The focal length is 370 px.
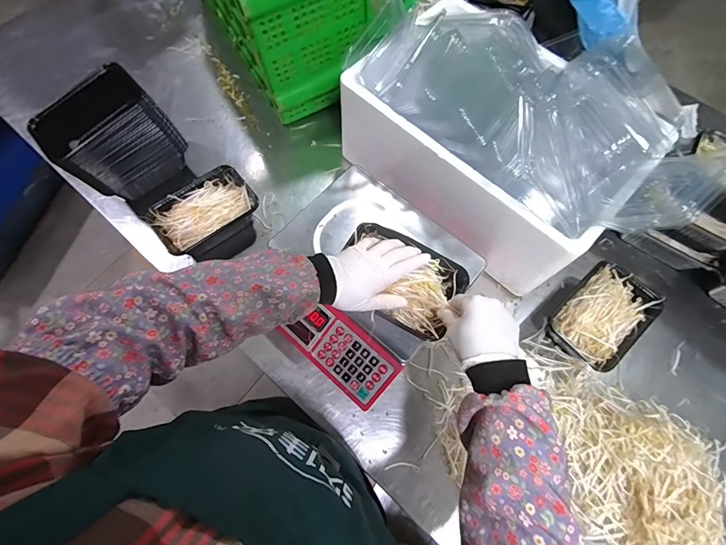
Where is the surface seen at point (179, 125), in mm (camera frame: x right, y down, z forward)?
(-410, -328, 817)

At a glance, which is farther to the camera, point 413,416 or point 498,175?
point 413,416

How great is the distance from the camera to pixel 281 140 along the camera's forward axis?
822 millimetres

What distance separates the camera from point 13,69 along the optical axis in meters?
0.86

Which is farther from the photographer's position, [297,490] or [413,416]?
[413,416]

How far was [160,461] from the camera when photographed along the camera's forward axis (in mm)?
260

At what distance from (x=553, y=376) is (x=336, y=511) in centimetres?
47.7

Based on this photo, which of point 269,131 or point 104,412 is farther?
point 269,131

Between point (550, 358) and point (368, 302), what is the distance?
1.259ft

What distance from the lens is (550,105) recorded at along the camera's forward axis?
1.764ft

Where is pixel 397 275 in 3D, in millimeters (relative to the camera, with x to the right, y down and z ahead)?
(47, 5, 503)

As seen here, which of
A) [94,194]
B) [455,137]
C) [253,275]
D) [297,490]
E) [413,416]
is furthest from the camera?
[94,194]

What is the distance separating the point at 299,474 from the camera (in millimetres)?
330

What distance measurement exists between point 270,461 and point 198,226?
0.48 metres

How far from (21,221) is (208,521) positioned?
1.81 metres

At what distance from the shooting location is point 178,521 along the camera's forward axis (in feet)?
0.78

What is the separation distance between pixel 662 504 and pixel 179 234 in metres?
0.87

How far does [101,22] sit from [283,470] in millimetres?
1207

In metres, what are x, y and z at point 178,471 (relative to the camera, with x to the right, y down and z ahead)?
(-0.131, 0.141, 0.261)

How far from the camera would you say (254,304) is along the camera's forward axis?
39.6 cm

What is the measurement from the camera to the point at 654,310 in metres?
0.63

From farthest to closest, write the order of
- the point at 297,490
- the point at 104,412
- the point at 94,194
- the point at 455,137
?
the point at 94,194 > the point at 455,137 > the point at 297,490 > the point at 104,412

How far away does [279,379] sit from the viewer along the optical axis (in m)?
0.63
